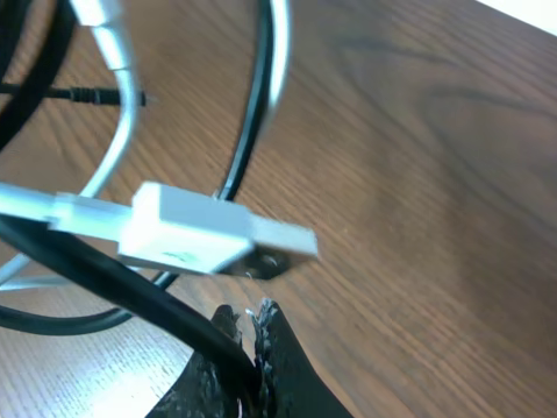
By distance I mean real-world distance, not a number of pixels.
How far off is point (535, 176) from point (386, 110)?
0.12m

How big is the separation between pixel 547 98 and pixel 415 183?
12.1 cm

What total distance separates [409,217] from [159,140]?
0.22 m

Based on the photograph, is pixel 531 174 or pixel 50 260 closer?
pixel 50 260

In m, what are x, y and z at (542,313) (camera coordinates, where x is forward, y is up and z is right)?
(0.264, -0.068, 0.171)

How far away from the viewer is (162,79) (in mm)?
359

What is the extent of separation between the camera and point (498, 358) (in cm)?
25.8

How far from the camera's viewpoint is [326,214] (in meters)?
0.30

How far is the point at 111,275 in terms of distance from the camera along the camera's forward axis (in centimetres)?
6.5

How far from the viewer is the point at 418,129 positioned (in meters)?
0.31

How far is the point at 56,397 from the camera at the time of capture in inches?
10.89

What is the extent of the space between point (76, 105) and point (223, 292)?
24.6cm

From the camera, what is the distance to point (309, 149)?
31.8 centimetres

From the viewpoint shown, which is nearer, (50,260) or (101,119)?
(50,260)

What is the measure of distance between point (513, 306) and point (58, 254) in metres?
0.29

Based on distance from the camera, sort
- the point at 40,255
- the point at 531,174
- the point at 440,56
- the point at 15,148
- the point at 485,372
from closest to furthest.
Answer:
1. the point at 40,255
2. the point at 485,372
3. the point at 531,174
4. the point at 440,56
5. the point at 15,148

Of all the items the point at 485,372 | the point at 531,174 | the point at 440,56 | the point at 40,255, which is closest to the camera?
the point at 40,255

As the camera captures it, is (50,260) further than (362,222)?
No

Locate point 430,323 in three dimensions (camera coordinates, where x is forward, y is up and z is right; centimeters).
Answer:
(26.8, -7.8, 10.3)

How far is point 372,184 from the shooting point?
304mm

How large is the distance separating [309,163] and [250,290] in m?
0.11

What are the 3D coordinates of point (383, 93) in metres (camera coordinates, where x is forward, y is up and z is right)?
(0.327, 0.097, 0.087)

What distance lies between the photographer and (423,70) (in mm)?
330
